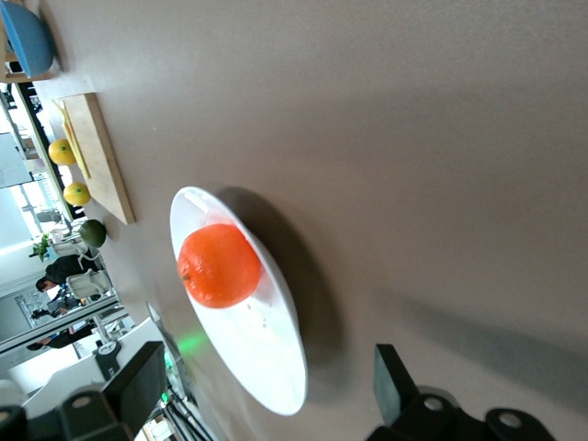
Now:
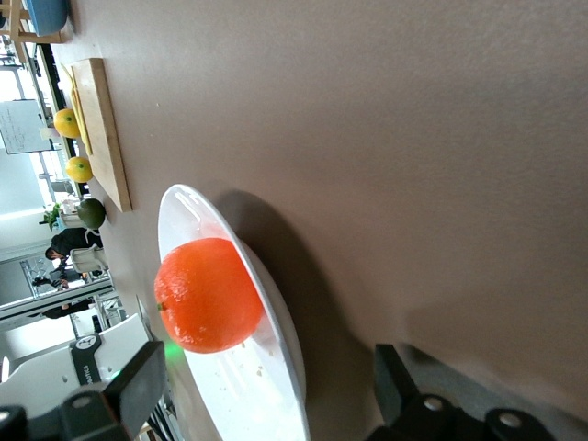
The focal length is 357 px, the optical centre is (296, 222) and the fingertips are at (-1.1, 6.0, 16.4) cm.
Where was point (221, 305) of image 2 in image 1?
[231, 269]
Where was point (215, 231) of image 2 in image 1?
[218, 219]
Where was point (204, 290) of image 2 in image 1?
[217, 260]
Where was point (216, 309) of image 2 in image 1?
[227, 272]
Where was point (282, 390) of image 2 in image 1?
[282, 332]
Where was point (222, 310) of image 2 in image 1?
[232, 272]
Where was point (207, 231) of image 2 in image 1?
[212, 221]
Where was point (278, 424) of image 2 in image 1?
[283, 357]
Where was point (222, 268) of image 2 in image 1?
[229, 244]
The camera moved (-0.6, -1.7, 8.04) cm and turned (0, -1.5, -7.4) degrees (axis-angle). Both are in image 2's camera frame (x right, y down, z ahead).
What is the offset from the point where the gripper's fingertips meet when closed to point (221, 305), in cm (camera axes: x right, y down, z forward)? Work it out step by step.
Same point in image 1: (231, 269)
Lens distortion: small
With the camera's turn undone = (231, 269) rotated by (0, 1.5, 7.4) degrees = (235, 261)
Shift in y = 261 - 305 = -44 px
Pixels from centre = 261 - 222 = 39 px
Depth = (focal length * move down - pixels from centre * move ahead) / shift = (357 * (-1.7) - 39 * 8.04) / (-44) = (-606.9 - 313.56) / (-44) = -920.46 / (-44) = 20.9 cm
Right of the camera = (x - centre x) * depth / focal length = (221 - 296) * 20.9 / 357 = -4.4 cm
Down from the camera = (y - centre y) * depth / focal length = (305 - 222) * 20.9 / 357 = 4.9 cm
Offset = (right, down, depth) - fingertips = (-4.4, 4.9, 20.9) - (-1.1, 6.0, 16.4) = (-3.3, -1.1, 4.5) cm
Between the fingers? no
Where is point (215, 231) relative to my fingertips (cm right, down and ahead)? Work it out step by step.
Same point in image 1: (218, 219)
Lens distortion: small
With the camera's turn undone = (218, 219) rotated by (0, 1.5, 7.4) degrees = (229, 210)
Shift in y = 210 - 231 = -21 px
Pixels from centre = 210 - 222 = -12 px
Depth = (focal length * move down - pixels from centre * move ahead) / shift = (357 * (-1.7) - (-12) * 8.04) / (-21) = (-606.9 - (-96.48)) / (-21) = -510.42 / (-21) = 24.3 cm
Right of the camera = (x - centre x) * depth / focal length = (215 - 296) * 24.3 / 357 = -5.5 cm
Down from the camera = (y - centre y) * depth / focal length = (231 - 222) * 24.3 / 357 = 0.6 cm
Offset = (right, down, depth) - fingertips = (-5.5, 0.6, 24.3) - (-1.1, 6.0, 16.4) = (-4.4, -5.4, 7.9) cm
Between the fingers? no
